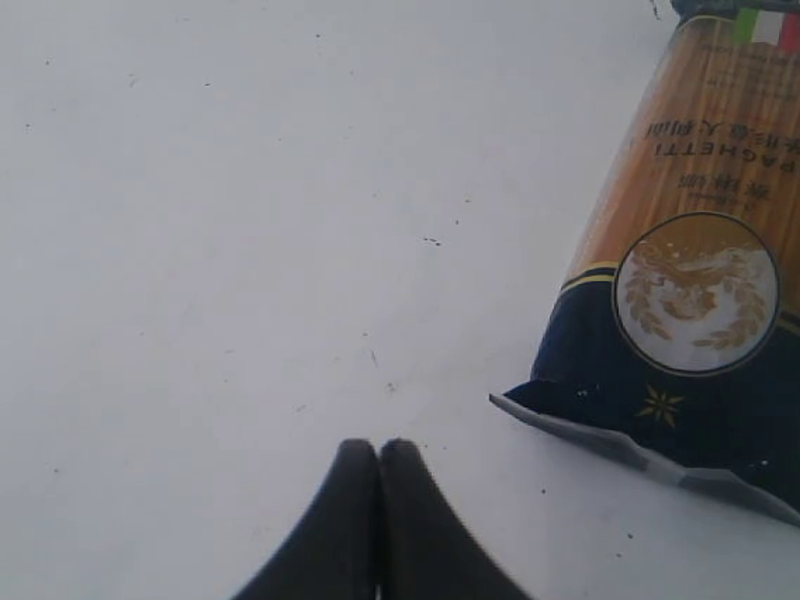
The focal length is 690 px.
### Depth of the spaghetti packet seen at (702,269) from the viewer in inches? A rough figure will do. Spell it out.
ten inches

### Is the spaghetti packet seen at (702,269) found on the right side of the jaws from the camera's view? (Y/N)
Y

